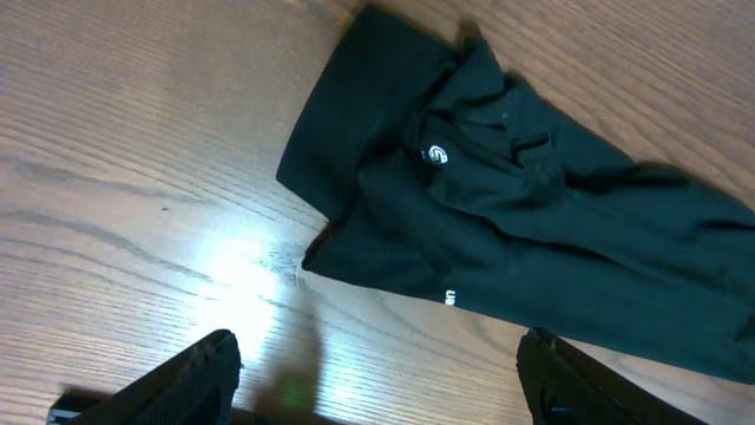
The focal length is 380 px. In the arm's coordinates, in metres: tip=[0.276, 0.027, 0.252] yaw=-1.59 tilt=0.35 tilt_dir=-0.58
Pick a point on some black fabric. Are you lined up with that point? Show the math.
Black fabric: pixel (585, 246)
Where the gripper would land: (324, 202)
Error right in the picture ≈ 0.268 m
Error up in the picture ≈ -0.048 m
Picture right, in the arm's axes = (cos(yaw), sin(yaw)) = (cos(-1.59), sin(-1.59)) = (-0.019, -1.000)
Picture up, in the arm's axes = (-sin(yaw), cos(yaw)) = (1.000, -0.019)
Move = error right * picture right + error up * picture up = 0.268 * (-0.019, -1.000) + (-0.048) * (1.000, -0.019) = (-0.053, -0.267) m
New position = tip + move = (0.276, 0.027) + (-0.053, -0.267) = (0.223, -0.240) m
Distance to move = sqrt((-0.053)^2 + (-0.267)^2) = 0.272 m
Lined up (within 0.02 m)? 0.272 >= 0.02, so no
